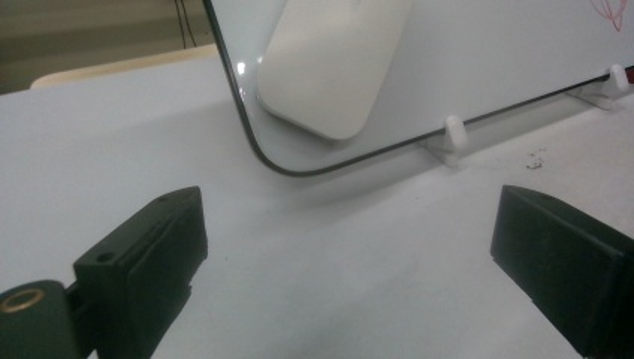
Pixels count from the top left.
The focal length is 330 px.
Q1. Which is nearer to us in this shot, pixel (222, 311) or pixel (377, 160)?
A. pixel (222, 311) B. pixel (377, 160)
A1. A

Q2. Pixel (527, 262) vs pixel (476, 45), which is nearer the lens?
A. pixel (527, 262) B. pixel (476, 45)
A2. A

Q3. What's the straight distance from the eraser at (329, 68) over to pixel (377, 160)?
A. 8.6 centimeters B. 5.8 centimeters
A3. A

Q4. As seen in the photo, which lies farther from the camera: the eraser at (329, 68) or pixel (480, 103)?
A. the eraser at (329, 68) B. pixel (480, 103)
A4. B

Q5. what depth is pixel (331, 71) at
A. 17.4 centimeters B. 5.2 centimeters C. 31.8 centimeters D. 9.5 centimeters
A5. A

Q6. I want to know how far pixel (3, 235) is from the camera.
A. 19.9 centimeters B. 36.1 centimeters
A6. A

